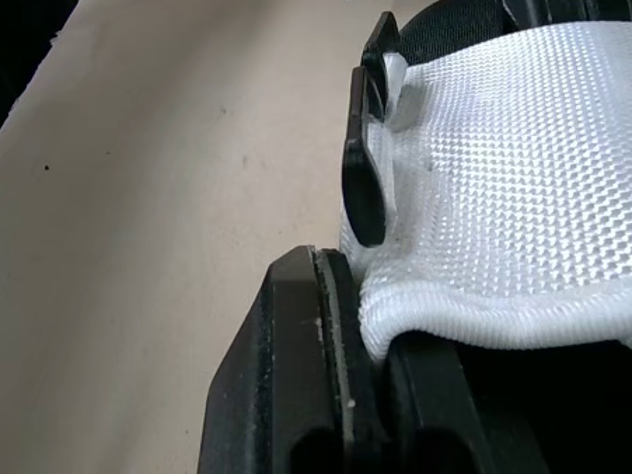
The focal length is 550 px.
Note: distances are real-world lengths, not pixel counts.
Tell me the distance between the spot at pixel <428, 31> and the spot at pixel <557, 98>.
5.9 centimetres.
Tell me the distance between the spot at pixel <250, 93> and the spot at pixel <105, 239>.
5.4 centimetres.
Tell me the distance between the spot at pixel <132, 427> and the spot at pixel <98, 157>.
7.1 centimetres.
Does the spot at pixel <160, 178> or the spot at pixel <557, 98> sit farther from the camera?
The spot at pixel <160, 178>.
